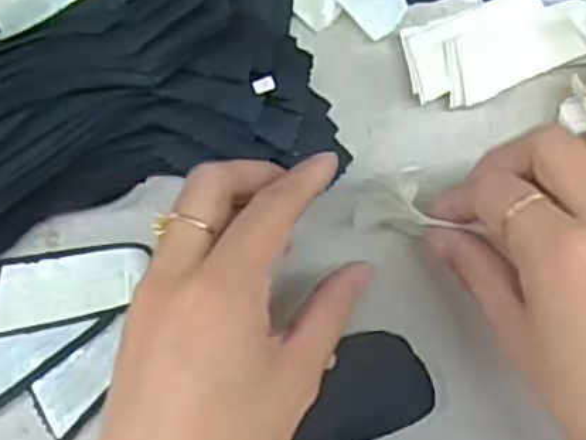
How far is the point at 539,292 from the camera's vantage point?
0.258 m

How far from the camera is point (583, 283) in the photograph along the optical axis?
0.251 metres

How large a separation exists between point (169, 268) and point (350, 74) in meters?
0.146

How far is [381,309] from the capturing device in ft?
1.110

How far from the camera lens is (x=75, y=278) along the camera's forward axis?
0.332 meters

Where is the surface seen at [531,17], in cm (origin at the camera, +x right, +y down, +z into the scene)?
(10.3, -8.7, 35.0)

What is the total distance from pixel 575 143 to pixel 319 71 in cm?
12.1

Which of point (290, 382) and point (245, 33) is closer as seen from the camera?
point (290, 382)

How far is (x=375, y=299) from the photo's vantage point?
33.9cm

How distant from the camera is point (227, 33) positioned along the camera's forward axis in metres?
0.299

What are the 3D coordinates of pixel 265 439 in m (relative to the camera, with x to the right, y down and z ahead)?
(-0.009, 0.070, 0.252)

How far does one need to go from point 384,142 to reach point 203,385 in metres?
0.154

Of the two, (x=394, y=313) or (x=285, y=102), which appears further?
(x=394, y=313)

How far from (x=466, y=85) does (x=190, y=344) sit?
172 millimetres

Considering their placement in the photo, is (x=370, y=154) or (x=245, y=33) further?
(x=370, y=154)

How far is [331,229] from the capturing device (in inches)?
13.42

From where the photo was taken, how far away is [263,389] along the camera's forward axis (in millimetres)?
250

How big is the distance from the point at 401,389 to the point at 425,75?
0.132 meters

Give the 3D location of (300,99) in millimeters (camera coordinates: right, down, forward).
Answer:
(3, -46, 307)

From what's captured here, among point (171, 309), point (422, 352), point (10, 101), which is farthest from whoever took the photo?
point (422, 352)

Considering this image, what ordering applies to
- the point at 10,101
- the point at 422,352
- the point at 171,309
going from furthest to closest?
the point at 422,352 → the point at 10,101 → the point at 171,309

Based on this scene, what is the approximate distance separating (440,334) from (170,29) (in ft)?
0.542

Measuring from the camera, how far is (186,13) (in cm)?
29.4
